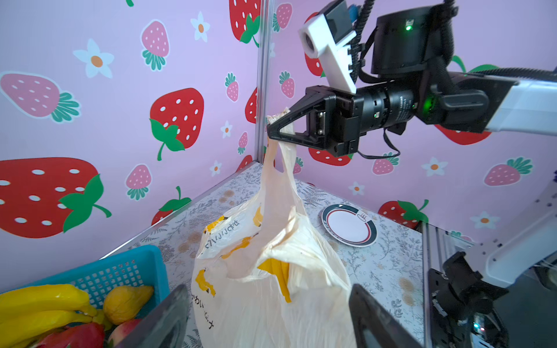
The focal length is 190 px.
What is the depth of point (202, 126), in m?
0.658
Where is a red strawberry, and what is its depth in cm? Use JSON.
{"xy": [51, 189], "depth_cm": 39.3}
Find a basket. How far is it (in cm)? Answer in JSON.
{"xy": [136, 267], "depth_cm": 41.5}
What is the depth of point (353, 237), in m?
0.618
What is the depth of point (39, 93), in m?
0.340
